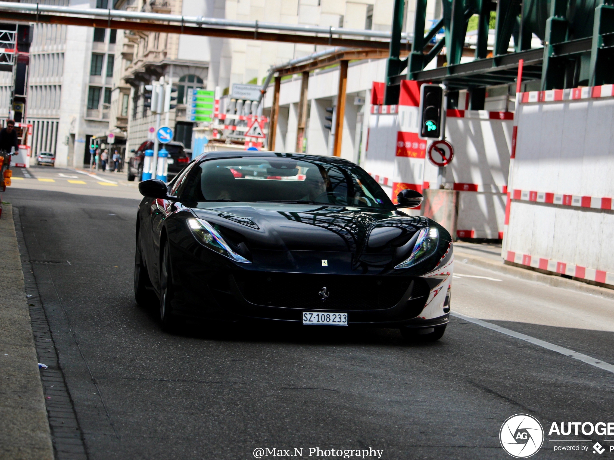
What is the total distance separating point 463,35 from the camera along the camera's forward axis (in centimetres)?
2178

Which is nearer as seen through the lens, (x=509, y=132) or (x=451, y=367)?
(x=451, y=367)

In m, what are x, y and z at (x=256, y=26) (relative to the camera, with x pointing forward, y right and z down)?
(32.43, -1.69, -6.79)

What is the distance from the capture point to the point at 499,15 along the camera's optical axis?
19770 millimetres

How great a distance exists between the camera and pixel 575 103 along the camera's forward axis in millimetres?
14169

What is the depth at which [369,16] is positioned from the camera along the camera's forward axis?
4859cm

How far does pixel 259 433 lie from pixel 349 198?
11.7ft

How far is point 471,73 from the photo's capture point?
20.2 metres

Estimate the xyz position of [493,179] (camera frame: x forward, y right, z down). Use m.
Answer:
(20.35, 3.92, -1.06)

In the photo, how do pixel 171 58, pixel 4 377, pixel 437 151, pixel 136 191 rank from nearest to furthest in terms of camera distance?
pixel 4 377 → pixel 437 151 → pixel 136 191 → pixel 171 58

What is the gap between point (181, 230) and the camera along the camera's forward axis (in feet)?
21.9

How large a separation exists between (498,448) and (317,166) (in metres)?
4.00

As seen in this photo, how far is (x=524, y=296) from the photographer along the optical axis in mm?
11574

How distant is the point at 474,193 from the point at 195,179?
1330 cm

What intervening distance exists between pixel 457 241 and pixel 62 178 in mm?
25314

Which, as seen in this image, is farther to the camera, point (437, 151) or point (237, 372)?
point (437, 151)

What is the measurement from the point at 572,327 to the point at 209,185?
3.67m

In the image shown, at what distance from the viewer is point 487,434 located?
4483 mm

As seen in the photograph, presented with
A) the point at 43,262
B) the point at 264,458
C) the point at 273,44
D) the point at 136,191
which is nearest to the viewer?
the point at 264,458

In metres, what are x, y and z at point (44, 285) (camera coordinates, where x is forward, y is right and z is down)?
(9.15, -2.46, 0.52)

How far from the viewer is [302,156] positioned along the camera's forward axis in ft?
26.5

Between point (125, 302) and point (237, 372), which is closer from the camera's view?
point (237, 372)

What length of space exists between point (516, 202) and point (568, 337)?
7.81 m
